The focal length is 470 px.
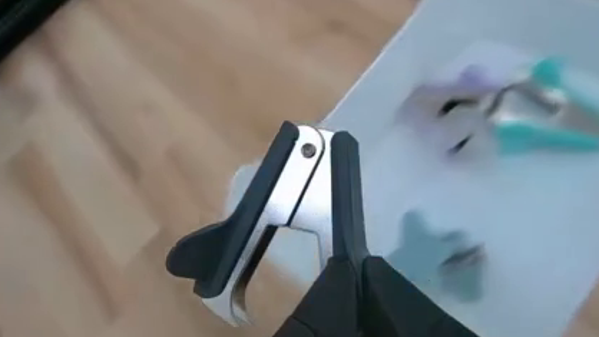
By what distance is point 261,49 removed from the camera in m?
0.36

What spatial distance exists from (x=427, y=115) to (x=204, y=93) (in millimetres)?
176

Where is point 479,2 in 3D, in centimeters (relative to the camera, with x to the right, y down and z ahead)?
(9.7, -9.0, 25.4)

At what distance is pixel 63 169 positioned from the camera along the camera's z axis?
372 mm

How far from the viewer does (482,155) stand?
0.25m

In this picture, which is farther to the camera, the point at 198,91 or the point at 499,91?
the point at 198,91

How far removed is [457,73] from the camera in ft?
0.88

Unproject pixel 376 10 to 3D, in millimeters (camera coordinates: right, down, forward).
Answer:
(55, -112, 337)

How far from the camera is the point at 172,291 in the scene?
0.29m

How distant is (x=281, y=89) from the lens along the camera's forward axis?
0.33 metres

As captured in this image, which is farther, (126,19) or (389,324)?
(126,19)

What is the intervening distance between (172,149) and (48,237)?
0.374 ft

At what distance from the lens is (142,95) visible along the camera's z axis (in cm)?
38.2

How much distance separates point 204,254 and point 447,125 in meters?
0.17

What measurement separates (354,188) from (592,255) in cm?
16.1

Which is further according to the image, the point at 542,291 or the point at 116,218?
the point at 116,218

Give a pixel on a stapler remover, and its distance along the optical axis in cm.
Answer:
(265, 230), 12.0 cm

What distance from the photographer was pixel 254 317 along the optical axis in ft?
0.85
